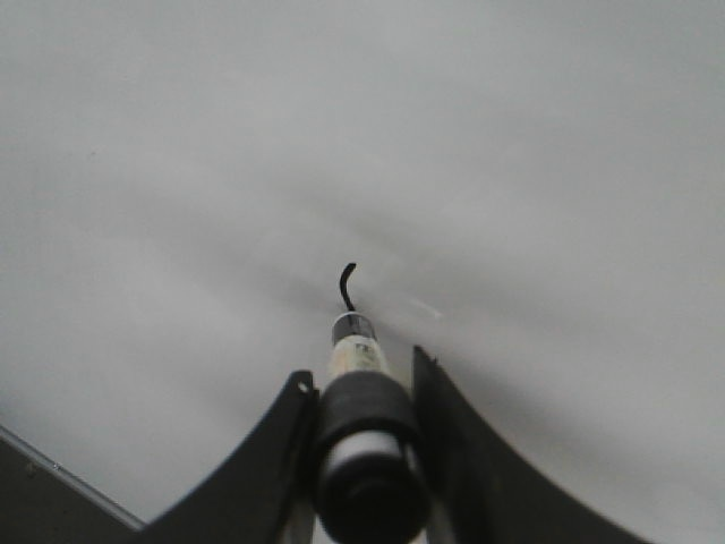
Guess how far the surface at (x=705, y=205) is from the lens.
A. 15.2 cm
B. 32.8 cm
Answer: A. 15.2 cm
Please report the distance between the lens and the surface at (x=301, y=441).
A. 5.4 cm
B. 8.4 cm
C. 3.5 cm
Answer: B. 8.4 cm
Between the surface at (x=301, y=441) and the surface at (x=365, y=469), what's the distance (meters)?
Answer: 0.012 m
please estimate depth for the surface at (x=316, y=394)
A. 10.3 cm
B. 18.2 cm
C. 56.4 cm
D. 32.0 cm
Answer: A. 10.3 cm
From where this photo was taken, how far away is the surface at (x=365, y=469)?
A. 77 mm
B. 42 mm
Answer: A. 77 mm
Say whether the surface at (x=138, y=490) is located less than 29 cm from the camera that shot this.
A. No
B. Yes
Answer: A. No
